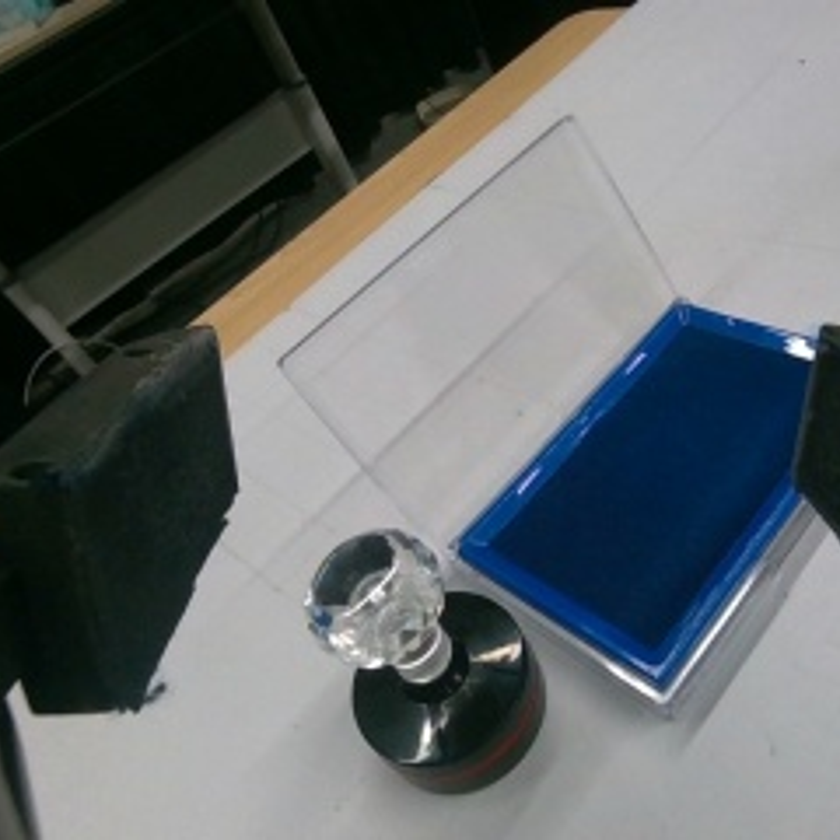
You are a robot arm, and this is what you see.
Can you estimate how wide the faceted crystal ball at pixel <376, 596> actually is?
Around 0.032 m across.
